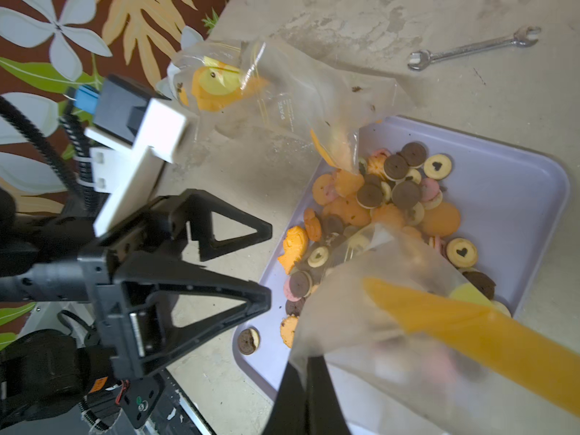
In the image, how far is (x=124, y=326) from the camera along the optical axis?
0.13m

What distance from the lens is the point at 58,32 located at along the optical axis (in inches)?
17.17

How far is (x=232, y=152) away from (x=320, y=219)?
0.713 ft

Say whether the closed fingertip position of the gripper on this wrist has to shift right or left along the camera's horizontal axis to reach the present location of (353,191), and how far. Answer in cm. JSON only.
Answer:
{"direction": "right", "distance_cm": 7.6}

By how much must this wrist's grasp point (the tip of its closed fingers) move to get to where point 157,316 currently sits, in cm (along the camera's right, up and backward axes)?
(-7.9, -0.1, -4.5)

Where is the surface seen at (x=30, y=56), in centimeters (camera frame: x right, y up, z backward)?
(-42.5, 24.7, -42.5)

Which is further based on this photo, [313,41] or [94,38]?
[94,38]

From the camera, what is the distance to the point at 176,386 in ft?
1.25

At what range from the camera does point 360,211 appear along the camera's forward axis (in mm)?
289

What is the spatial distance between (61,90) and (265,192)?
0.42m

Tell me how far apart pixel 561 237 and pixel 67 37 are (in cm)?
76.6

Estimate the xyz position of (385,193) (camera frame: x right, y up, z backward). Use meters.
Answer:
(0.119, 0.028, -0.297)

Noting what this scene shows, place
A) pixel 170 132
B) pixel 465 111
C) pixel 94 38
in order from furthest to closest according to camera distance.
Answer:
pixel 94 38 > pixel 465 111 > pixel 170 132

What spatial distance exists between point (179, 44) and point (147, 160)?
574mm

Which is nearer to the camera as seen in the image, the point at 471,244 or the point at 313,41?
the point at 471,244

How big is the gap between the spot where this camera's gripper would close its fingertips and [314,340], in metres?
0.009

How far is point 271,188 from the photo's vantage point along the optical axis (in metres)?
0.40

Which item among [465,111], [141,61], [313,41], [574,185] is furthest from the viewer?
[141,61]

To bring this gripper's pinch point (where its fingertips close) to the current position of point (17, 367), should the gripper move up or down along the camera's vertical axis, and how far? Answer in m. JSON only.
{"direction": "down", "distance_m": 0.111}

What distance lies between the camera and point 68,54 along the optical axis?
0.46 metres

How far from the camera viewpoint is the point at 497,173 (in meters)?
0.27

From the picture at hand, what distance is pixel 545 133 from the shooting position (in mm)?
262

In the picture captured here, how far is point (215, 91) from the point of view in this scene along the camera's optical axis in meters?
0.39

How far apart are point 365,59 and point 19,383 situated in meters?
0.60

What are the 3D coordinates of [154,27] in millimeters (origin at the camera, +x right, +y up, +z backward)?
(-287, 378, -535)

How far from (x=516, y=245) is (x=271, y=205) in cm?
30.8

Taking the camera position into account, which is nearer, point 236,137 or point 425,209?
point 425,209
